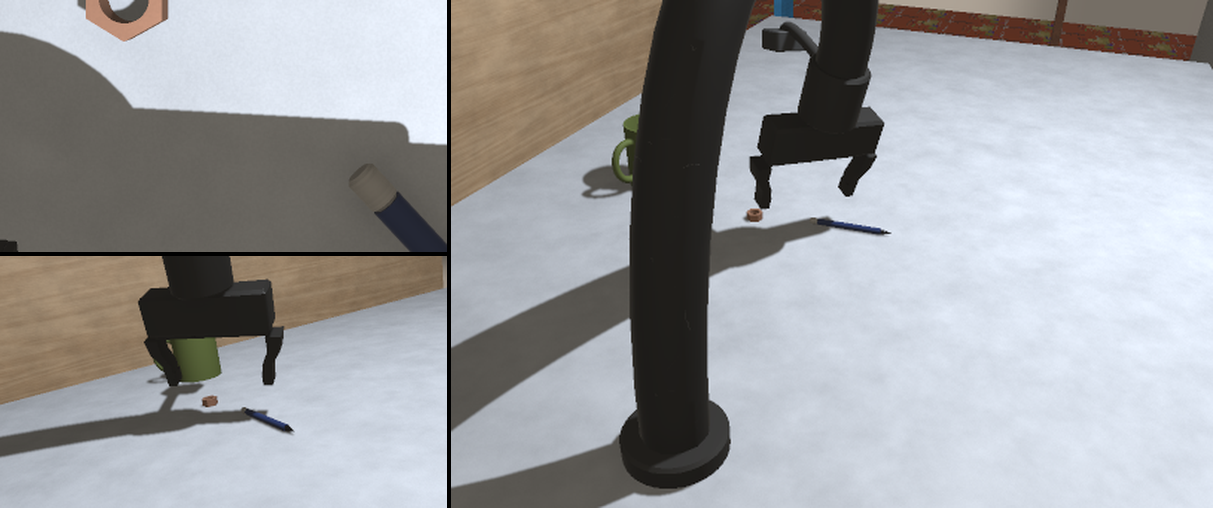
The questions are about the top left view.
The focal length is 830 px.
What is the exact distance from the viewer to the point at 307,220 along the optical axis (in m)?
0.223

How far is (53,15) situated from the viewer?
22.0 centimetres

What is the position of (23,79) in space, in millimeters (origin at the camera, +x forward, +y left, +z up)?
(224, 54, 12)

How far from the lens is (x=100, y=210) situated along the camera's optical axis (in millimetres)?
228

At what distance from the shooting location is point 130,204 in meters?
0.227

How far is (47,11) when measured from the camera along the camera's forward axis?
220 millimetres

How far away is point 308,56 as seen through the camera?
0.215 m

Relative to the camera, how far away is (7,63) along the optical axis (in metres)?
0.223

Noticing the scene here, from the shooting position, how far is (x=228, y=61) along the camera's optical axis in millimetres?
217

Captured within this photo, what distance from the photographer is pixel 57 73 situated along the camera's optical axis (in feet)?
0.730

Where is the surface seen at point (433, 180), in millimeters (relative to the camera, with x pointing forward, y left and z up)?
(217, -55, -14)
